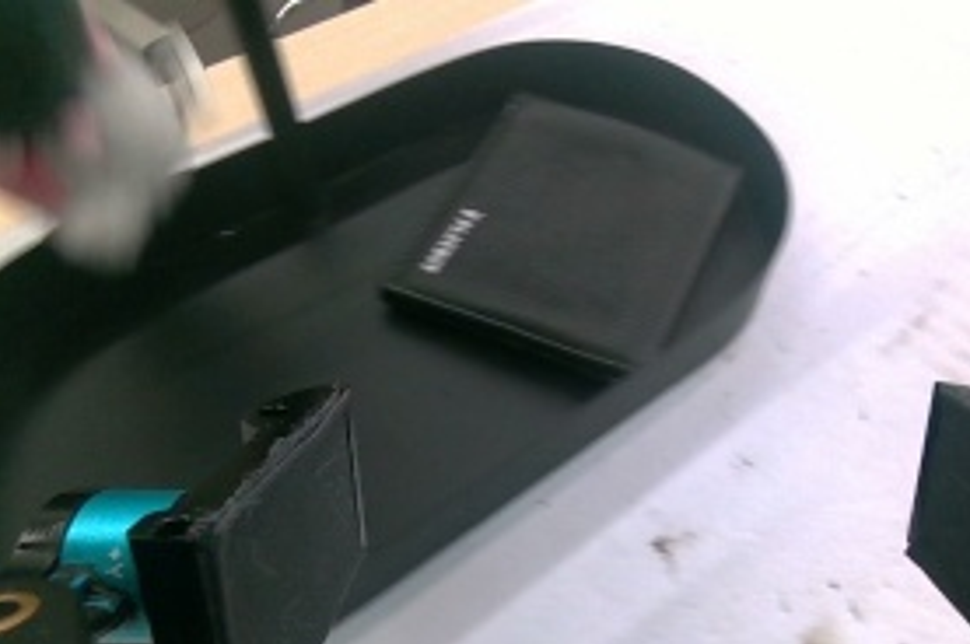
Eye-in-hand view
(1) Can you tell whether the wallet is broader than 0.042 metres?
Solution: Yes.
(2) Depth of the wallet from the viewer? Use a full sentence.
Solution: Along the camera's viewing axis, the wallet is 0.273 metres out.
